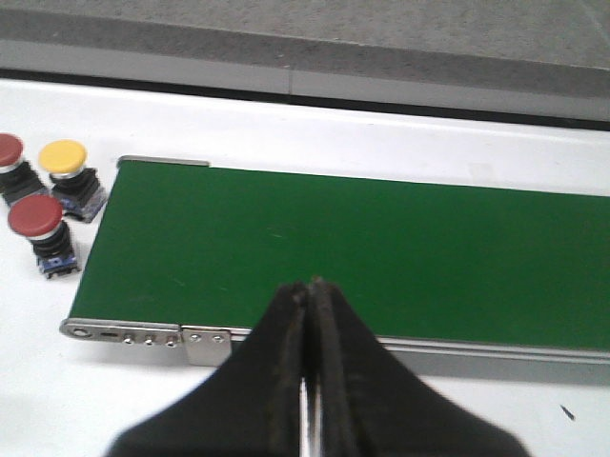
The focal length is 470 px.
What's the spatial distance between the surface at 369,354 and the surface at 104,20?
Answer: roughly 514 mm
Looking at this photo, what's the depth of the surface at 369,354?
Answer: About 83 mm from the camera.
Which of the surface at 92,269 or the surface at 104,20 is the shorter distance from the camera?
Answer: The surface at 92,269 is the nearer one.
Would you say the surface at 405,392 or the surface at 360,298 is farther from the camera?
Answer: The surface at 360,298, I'd say.
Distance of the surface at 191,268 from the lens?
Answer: Roughly 350 mm from the viewpoint.
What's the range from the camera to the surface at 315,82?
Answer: Approximately 557 mm.
